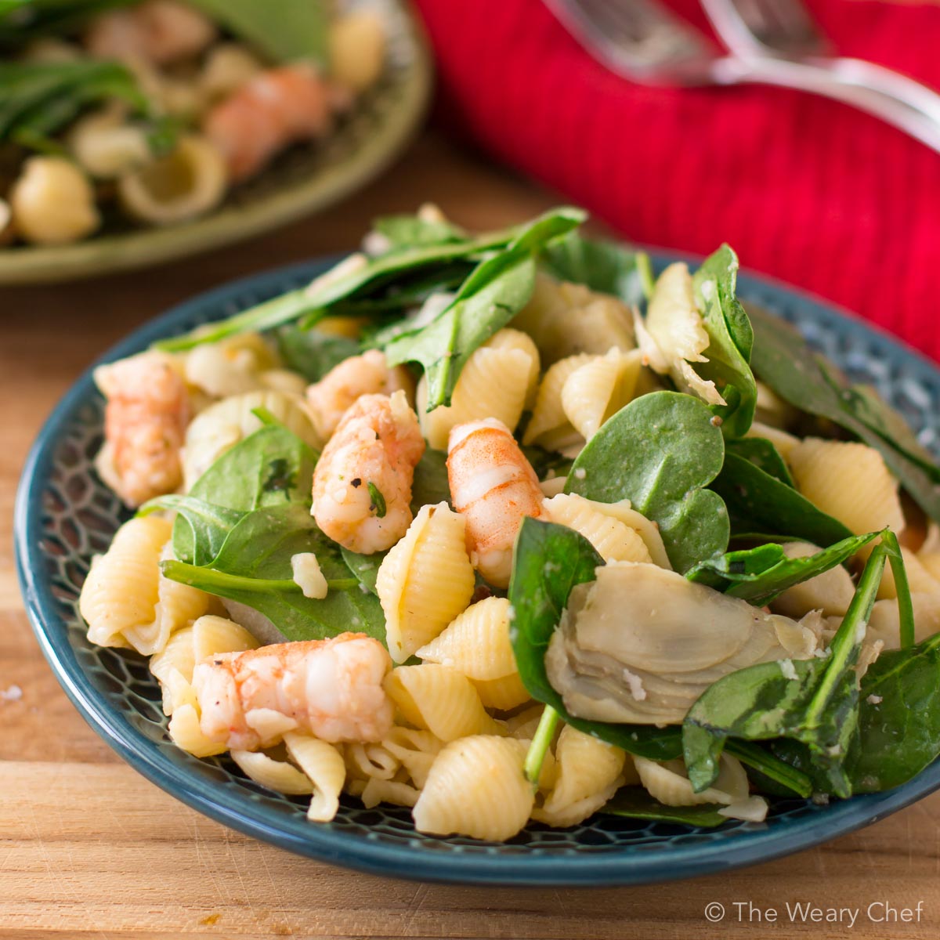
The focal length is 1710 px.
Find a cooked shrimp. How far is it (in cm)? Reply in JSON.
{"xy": [296, 692], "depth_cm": 29.9}
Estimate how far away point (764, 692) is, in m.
0.299
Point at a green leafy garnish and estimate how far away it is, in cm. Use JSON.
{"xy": [791, 697], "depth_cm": 29.8}
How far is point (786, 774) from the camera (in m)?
0.300
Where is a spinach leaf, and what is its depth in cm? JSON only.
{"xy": [346, 287], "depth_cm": 37.7}
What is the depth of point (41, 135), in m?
0.468
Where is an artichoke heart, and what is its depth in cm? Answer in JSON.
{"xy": [658, 644], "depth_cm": 30.3}
